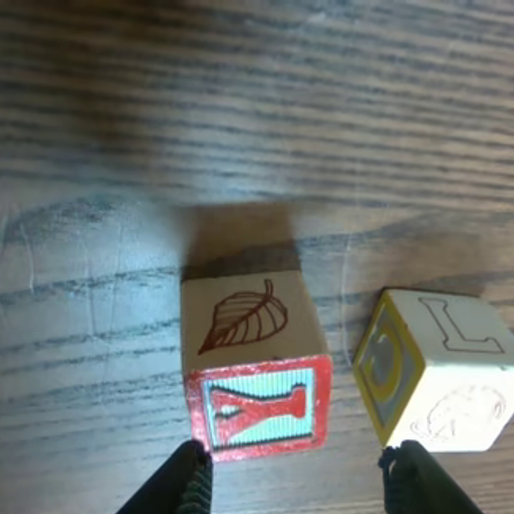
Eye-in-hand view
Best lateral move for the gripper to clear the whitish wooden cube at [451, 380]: left.
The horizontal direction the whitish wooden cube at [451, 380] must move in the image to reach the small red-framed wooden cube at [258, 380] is left.
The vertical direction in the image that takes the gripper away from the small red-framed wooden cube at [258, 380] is down.
